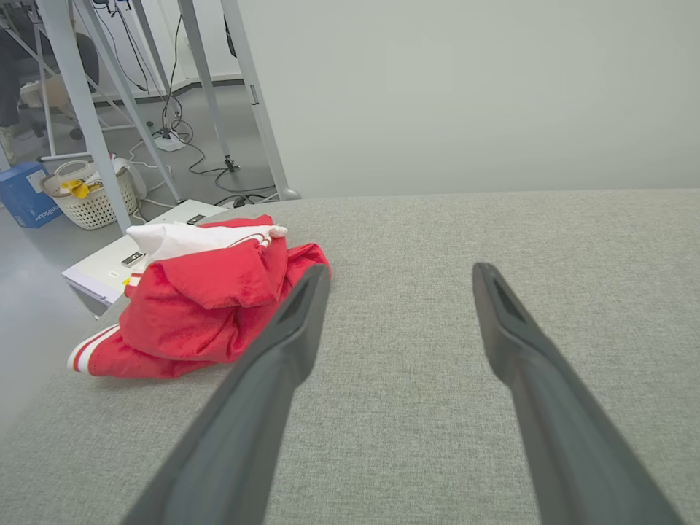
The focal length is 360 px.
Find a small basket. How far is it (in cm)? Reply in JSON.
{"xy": [90, 212], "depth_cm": 106.0}
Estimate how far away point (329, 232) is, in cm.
37.7
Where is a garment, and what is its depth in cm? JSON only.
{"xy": [207, 292], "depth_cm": 21.5}
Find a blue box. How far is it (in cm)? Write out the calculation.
Location: (32, 206)
Opposite edges: (13, 167), (41, 224)
Apparent size = √((41 − 13)² + (224 − 167)²) = 64 px
Real size ≈ 19.6 cm
Distance = focal length × real size / apparent size = 360 × 19.6 / 64 = 110.3 cm
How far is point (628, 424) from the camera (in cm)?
19.7
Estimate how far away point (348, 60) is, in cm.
55.4
